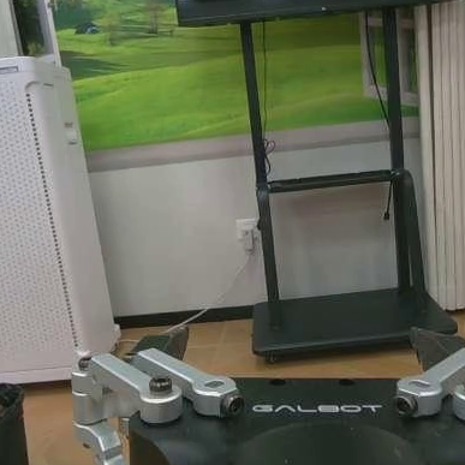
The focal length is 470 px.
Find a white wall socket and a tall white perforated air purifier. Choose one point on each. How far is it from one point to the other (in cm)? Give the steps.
White wall socket: pixel (248, 225), depth ≈ 194.6 cm
Tall white perforated air purifier: pixel (4, 285), depth ≈ 146.1 cm
Offset in the image plane ≈ 75.9 cm
Depth offset = 194.6 - 146.1 = 48.5 cm
Straight-line distance = √(offset in the image plane² + depth offset²) = √(75.9² + 48.5²) = 90.1 cm
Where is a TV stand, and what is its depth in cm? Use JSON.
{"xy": [377, 316], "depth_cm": 171.4}
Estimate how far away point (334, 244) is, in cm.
196.3
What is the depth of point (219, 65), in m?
1.816
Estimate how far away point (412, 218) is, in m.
1.669
